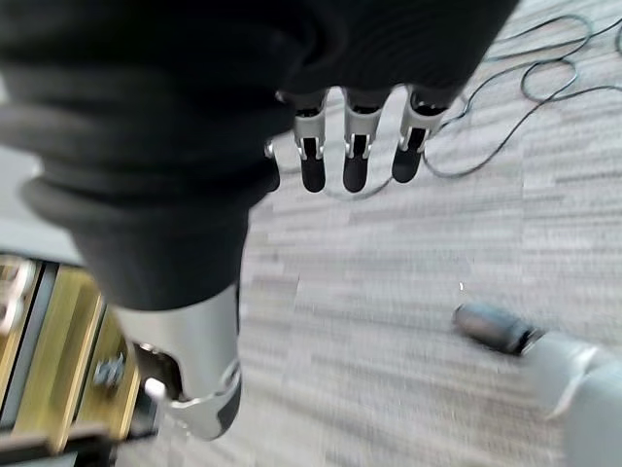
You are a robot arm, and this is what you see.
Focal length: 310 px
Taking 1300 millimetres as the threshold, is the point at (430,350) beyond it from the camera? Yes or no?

No

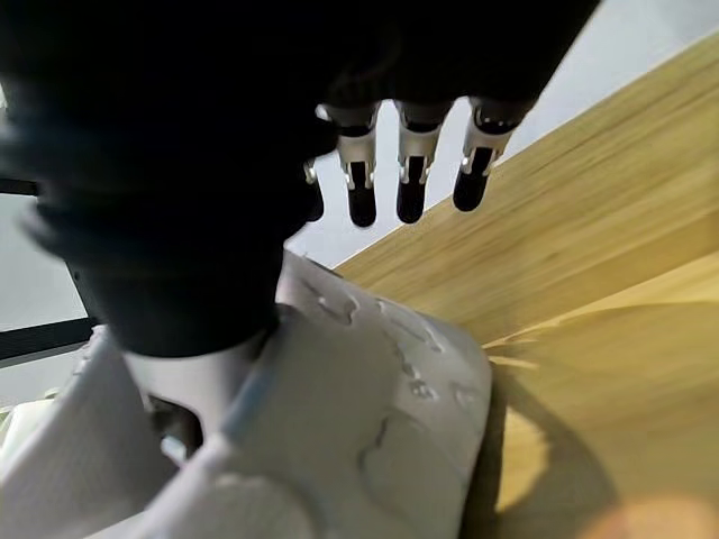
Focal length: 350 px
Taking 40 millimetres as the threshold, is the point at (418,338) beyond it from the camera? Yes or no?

Yes

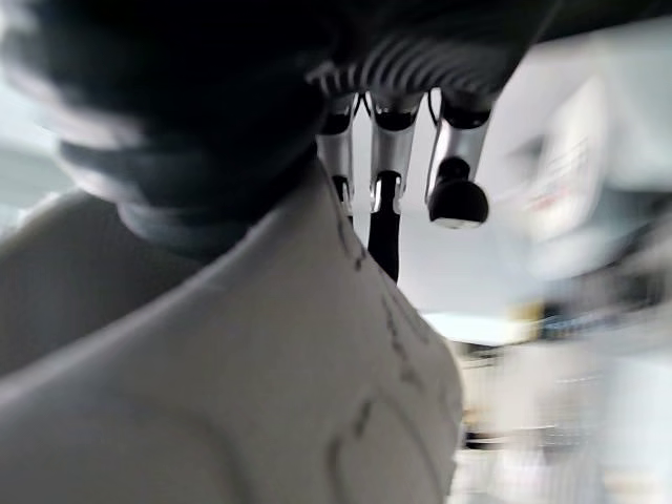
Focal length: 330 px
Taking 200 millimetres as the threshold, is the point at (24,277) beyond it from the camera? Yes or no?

No

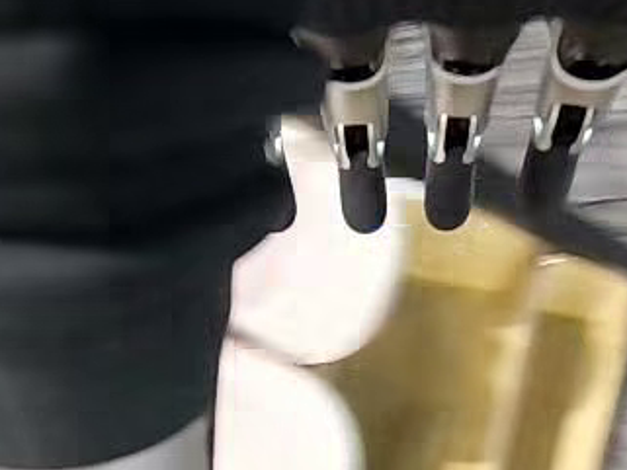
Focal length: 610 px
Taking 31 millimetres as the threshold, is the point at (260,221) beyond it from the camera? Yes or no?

Yes

